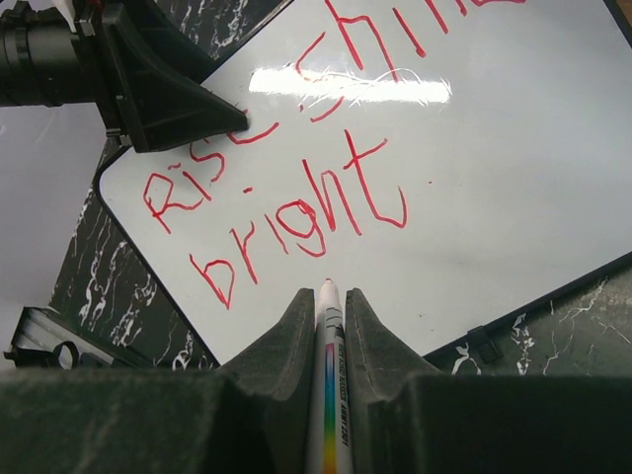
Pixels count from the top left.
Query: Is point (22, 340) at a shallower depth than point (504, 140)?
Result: No
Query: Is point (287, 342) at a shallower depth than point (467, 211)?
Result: Yes
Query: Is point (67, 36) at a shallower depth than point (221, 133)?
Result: Yes
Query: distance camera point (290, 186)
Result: 354 mm
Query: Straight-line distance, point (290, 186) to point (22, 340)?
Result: 711 mm
